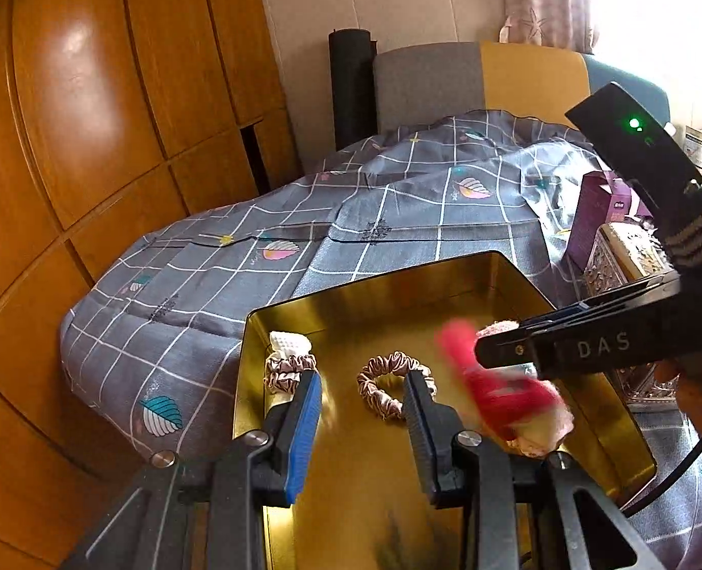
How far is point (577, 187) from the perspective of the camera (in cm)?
53.4

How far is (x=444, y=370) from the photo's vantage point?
10.91 inches

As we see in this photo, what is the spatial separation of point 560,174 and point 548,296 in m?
0.410

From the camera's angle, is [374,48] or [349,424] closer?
[349,424]

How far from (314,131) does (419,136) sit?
0.806 metres

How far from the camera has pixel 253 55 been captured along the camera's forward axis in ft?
3.396

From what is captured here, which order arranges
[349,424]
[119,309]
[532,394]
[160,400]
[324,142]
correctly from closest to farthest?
[532,394] → [349,424] → [160,400] → [119,309] → [324,142]

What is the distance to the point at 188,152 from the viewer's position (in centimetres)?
85.6

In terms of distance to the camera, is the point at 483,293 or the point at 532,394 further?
the point at 483,293

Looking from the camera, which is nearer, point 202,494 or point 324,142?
point 202,494

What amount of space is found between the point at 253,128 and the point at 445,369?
119.7cm

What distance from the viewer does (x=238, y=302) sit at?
0.427 m

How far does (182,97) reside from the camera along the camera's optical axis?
771 millimetres

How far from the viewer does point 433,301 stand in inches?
13.65

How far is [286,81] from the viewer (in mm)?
1258

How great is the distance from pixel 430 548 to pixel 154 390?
344 mm

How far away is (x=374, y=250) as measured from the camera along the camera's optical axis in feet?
1.508

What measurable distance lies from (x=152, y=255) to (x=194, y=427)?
527 millimetres

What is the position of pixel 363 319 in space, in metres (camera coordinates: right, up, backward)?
(0.014, -0.038, -0.347)

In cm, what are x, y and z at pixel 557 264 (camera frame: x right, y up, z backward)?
(26.4, 2.9, -33.9)

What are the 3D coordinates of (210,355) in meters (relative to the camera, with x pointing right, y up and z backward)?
(-0.174, -0.085, -0.353)

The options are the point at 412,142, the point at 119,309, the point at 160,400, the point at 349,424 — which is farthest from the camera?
the point at 412,142

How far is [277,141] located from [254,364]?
1.257m
